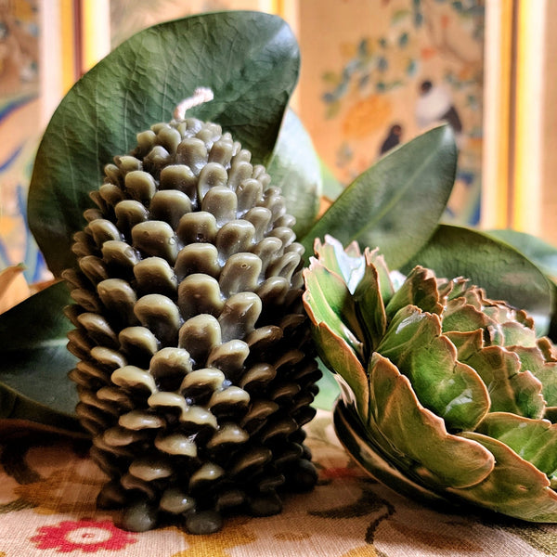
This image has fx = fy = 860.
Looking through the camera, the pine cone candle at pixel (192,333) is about 20cm away.
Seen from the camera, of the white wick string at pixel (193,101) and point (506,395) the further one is the white wick string at pixel (193,101).
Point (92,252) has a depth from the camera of 22cm.
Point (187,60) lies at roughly 26cm from the camera.
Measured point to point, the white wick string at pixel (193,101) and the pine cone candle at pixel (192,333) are 8cm apart.
